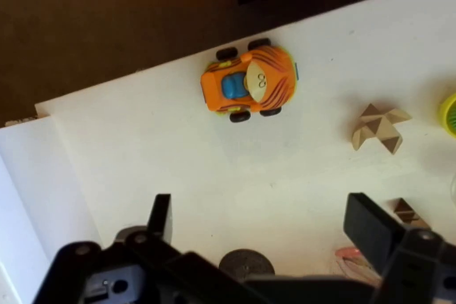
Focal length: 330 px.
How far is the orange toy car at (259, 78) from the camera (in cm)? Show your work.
Actual size ≈ 12.0 cm
Opposite edges: (204, 94), (296, 68)
Size in the image = sqrt((296 - 204)^2 + (94 - 68)^2) = 96 px
Distance from the camera = focal length * actual size / size in the image = 330 * 12.0 / 96 = 41.2 cm
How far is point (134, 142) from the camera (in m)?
0.511
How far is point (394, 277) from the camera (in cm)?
8.7
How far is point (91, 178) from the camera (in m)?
0.549
